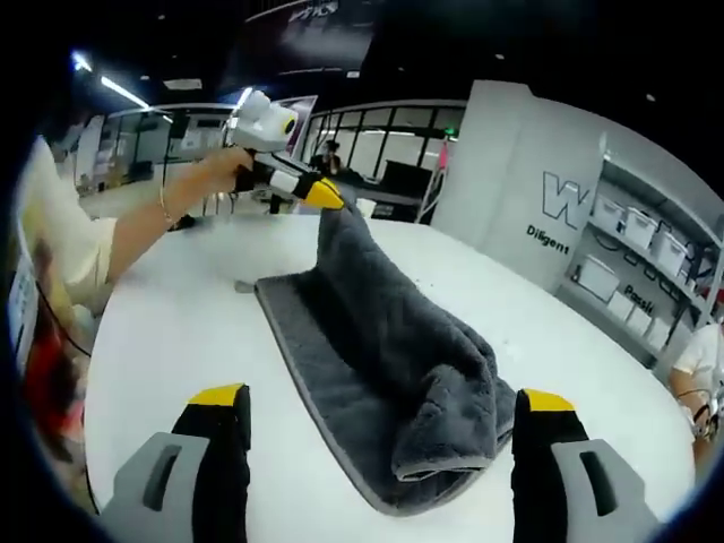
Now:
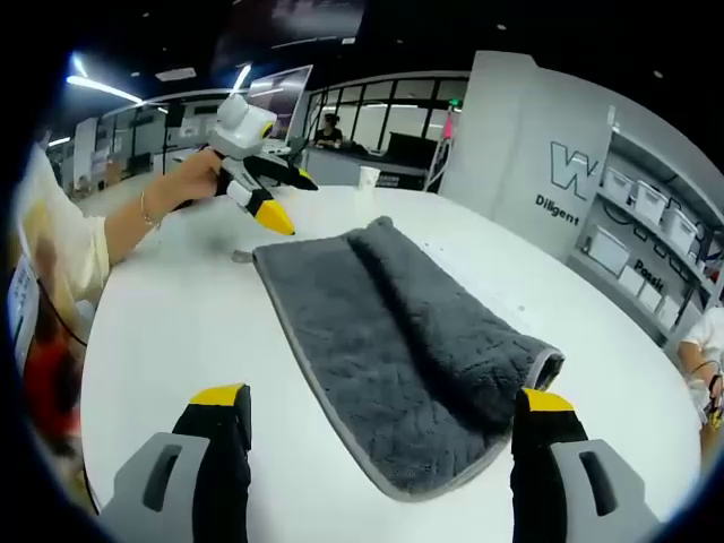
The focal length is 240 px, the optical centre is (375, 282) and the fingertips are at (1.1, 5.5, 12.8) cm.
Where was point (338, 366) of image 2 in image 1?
[336, 397]
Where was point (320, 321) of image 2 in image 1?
[319, 354]
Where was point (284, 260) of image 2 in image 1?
[284, 293]
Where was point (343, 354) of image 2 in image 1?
[340, 386]
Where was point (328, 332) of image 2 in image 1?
[326, 364]
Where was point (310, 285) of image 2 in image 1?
[309, 319]
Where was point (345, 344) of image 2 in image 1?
[342, 377]
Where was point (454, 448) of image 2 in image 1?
[438, 469]
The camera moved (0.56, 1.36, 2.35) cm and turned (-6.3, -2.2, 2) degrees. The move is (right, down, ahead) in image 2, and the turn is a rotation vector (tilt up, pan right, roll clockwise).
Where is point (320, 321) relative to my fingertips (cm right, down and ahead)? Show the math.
Same point in image 1: (319, 354)
Lens distortion: too large to triangulate
Estimated depth ≈ 22.7 cm
Right of the camera = (x - centre x) * depth / focal length = (320 - 375) * 22.7 / 240 = -5.2 cm
Down from the camera = (y - centre y) * depth / focal length = (321 - 282) * 22.7 / 240 = 3.7 cm
From the fingertips = (right, down, depth) - fingertips = (-5.2, 3.7, 22.7) - (1.1, 5.5, 12.8) = (-6.3, -1.8, 9.9) cm
Would the fingertips close on that exact spot? no
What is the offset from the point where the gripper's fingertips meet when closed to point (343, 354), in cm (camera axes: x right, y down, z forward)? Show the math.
Same point in image 1: (340, 386)
Lens distortion: too large to triangulate
Estimated depth ≈ 20.0 cm
Right of the camera ≈ -2.7 cm
Down from the camera ≈ 6.3 cm
From the fingertips = (right, down, depth) - fingertips = (-2.7, 6.3, 20.0) - (1.1, 5.5, 12.8) = (-3.8, 0.8, 7.2) cm
Would the fingertips close on that exact spot? no
